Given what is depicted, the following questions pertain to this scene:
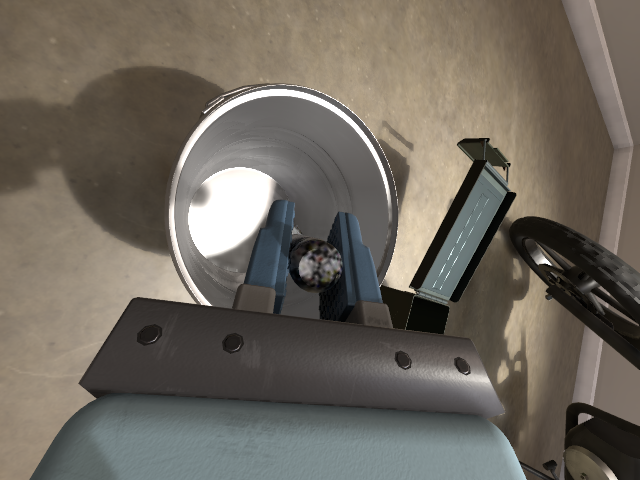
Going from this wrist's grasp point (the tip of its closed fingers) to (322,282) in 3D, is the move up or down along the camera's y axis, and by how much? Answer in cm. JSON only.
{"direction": "down", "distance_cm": 1.8}

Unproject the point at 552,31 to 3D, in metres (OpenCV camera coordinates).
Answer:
(1.166, -1.046, 1.254)

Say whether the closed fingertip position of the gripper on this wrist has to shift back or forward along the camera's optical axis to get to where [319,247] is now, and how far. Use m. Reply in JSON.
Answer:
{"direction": "back", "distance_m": 0.042}

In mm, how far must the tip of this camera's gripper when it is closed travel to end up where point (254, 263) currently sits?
51

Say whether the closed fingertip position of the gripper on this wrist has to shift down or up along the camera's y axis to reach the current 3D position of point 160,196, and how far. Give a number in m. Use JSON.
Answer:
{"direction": "up", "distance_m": 0.070}

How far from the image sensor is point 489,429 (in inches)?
2.30

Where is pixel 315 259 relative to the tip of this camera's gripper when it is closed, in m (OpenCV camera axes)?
(0.004, 0.010, -0.043)

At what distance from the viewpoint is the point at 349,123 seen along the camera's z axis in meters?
0.310

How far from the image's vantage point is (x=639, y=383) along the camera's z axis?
64.76 inches

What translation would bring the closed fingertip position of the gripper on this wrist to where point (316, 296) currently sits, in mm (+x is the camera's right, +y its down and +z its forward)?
(1, 86, 238)

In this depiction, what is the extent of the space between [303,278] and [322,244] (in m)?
0.014

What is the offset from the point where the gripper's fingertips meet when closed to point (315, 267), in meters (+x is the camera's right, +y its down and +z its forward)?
(0.004, 0.012, -0.043)

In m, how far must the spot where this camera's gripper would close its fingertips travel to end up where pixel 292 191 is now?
0.394

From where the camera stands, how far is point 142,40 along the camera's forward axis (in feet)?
1.284

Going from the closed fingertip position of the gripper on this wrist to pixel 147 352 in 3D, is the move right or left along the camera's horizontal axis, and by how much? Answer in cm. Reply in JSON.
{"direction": "left", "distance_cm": 3.0}

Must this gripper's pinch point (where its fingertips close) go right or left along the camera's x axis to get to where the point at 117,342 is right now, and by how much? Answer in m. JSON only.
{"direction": "left", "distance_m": 0.036}

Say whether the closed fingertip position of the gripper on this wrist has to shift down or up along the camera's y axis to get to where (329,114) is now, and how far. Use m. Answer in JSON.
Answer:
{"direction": "up", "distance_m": 0.149}

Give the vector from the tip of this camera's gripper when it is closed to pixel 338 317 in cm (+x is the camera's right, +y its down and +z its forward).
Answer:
(1.3, 3.1, -4.2)

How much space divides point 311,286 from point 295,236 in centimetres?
5.5

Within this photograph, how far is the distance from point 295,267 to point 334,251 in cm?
1.5
